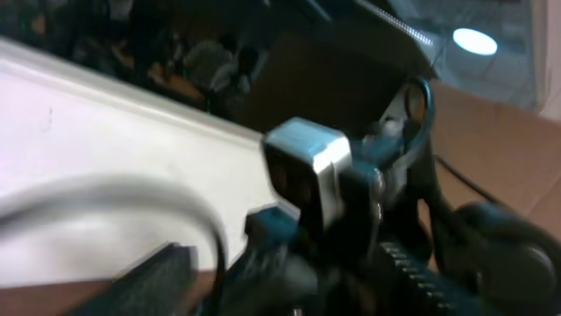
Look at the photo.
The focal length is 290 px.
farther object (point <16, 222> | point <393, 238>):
Point <16, 222>
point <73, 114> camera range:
0.399 m
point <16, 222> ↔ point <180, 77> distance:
2.208 m
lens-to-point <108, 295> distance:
0.061 m
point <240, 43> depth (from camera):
2.588 m
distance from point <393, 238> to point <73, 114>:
0.440 m
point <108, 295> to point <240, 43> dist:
2.767 m
